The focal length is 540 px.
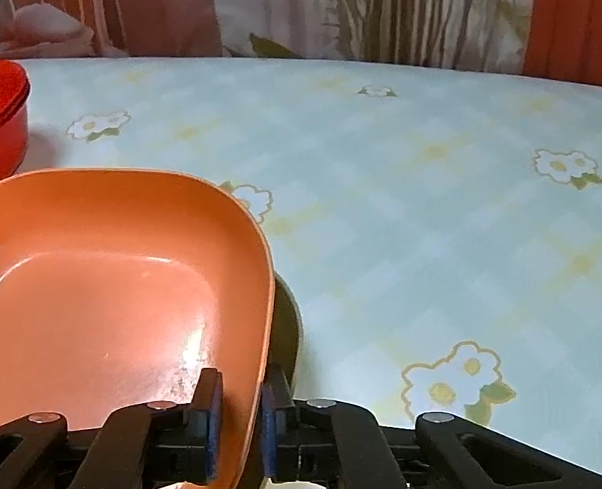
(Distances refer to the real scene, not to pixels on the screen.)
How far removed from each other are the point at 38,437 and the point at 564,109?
1.289 feet

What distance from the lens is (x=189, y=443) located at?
9.1 cm

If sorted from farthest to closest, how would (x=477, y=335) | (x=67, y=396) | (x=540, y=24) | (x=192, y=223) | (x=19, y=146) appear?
1. (x=540, y=24)
2. (x=19, y=146)
3. (x=477, y=335)
4. (x=192, y=223)
5. (x=67, y=396)

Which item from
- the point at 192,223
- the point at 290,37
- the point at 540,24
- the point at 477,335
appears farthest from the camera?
the point at 290,37

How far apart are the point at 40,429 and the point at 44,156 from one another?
30.2cm

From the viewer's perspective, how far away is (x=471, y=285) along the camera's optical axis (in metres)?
0.242

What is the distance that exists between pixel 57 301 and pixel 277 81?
263 millimetres

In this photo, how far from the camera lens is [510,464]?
7.6 cm

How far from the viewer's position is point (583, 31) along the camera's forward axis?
1.283 feet

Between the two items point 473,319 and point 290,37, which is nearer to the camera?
point 473,319

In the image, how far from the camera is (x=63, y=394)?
0.165m

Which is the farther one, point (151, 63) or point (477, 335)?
point (151, 63)

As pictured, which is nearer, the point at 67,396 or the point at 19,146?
the point at 67,396

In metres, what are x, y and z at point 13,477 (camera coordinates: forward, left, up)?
(0.062, 0.039, -0.033)

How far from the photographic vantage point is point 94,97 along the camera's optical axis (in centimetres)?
38.9

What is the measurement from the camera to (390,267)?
25.2cm

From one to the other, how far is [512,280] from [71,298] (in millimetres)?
195

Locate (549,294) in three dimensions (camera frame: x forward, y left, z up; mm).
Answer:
(235, -118, -23)

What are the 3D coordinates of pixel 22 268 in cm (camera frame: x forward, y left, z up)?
(19.1, 10.9, -0.9)

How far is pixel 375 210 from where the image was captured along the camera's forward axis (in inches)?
11.09

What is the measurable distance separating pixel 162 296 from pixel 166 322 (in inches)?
0.41

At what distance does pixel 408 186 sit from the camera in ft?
0.965

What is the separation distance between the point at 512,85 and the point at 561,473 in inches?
14.76
